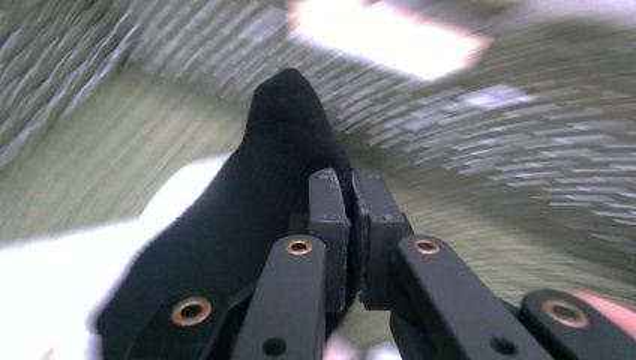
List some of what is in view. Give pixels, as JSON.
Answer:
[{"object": "black sock", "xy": [257, 218]}]

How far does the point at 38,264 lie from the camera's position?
0.169 m

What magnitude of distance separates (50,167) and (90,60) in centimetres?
7.5

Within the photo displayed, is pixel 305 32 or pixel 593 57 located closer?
pixel 593 57

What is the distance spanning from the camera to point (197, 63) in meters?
0.236

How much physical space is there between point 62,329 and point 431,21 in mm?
219

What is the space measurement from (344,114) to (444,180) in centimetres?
7.5

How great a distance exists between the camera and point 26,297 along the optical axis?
0.529ft

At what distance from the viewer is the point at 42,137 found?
206 mm

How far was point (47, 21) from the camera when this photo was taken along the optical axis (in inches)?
7.30

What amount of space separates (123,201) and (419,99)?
176 millimetres

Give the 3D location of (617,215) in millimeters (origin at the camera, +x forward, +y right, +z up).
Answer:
(175, 162, -19)

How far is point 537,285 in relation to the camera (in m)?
0.170

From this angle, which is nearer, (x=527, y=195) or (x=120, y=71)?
(x=527, y=195)

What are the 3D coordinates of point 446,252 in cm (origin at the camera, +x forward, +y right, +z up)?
(6.8, 2.7, -1.5)

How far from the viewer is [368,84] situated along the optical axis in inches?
7.20

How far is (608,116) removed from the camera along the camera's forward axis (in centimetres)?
13.7
